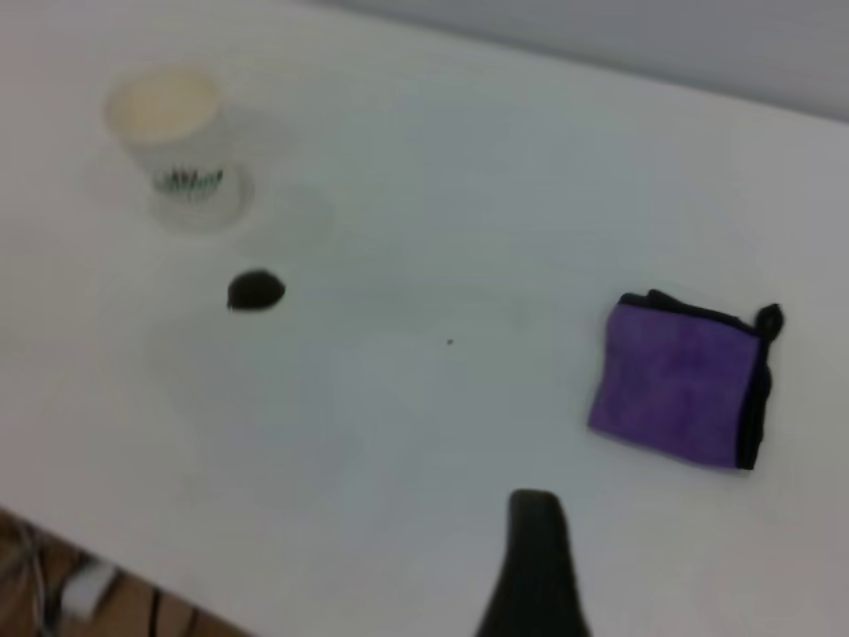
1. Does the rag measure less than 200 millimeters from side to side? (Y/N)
Y
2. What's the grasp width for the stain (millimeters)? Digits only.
47
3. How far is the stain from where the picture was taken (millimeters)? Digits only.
644
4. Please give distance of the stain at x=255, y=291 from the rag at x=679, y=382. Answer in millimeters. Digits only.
328
